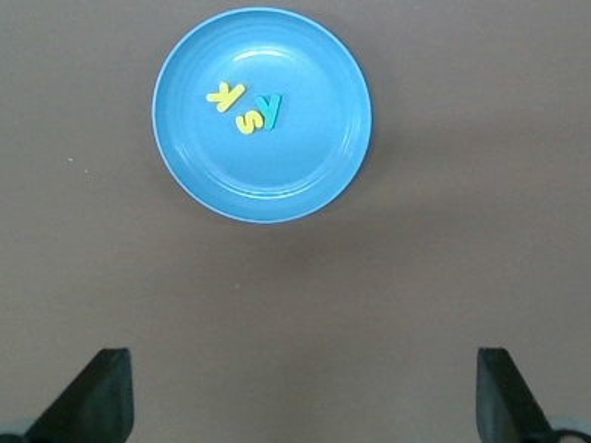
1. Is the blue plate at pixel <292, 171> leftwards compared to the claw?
Yes.
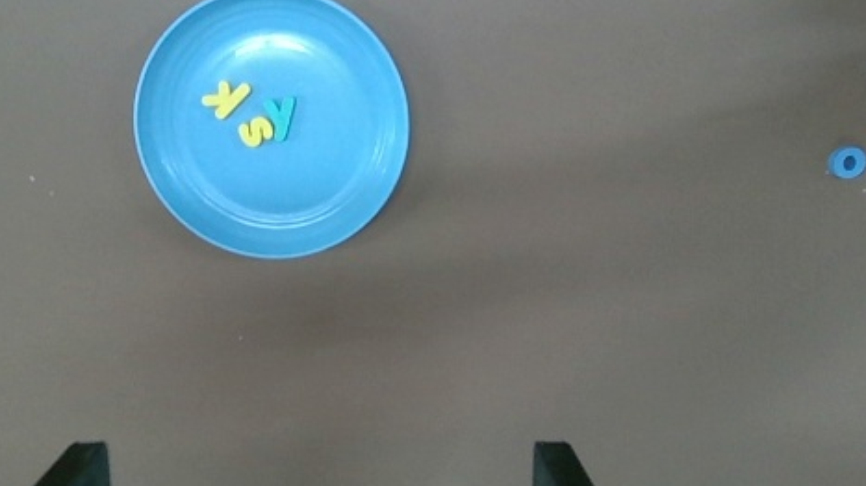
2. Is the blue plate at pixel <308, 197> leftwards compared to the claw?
Yes.
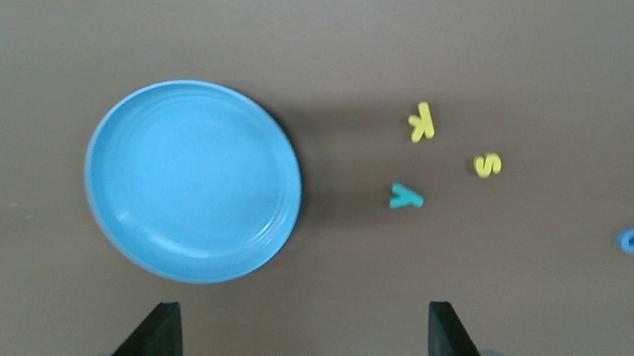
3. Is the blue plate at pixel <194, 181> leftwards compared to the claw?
Yes.
